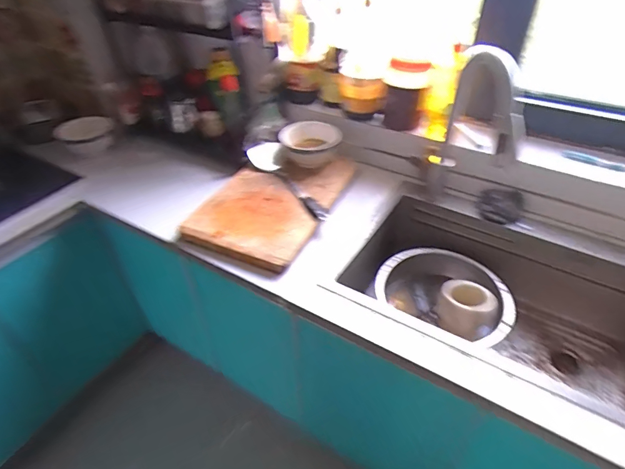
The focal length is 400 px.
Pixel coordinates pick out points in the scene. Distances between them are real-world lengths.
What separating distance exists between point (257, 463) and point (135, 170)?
41.35 inches

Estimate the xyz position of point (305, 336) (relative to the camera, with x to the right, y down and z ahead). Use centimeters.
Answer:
(-1.8, 25.6, 99.3)

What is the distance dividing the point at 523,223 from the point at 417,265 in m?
0.264

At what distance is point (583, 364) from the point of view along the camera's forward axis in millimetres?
920

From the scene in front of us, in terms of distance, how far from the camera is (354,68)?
41.39 inches

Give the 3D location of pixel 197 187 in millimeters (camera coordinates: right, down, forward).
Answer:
(-326, -134, 1129)

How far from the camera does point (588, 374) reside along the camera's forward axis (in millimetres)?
893

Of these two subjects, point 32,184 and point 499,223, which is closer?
point 499,223

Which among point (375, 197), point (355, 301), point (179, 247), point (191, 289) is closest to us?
point (355, 301)

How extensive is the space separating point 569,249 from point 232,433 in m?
1.199

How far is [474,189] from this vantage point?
3.275ft

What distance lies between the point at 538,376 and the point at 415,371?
199mm

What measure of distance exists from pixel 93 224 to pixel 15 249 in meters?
0.190

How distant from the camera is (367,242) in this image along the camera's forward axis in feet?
2.941

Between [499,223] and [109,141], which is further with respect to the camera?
[109,141]

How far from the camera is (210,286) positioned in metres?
1.061

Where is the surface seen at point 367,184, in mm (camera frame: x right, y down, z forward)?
(146, -132, 1057)

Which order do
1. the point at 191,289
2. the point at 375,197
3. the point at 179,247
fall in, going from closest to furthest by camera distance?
the point at 179,247, the point at 375,197, the point at 191,289

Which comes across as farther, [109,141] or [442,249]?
[109,141]

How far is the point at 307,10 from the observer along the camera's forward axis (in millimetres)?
1068

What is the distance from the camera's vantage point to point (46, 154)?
1.205 metres

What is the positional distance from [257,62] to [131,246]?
1.956ft

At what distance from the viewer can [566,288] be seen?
0.923m
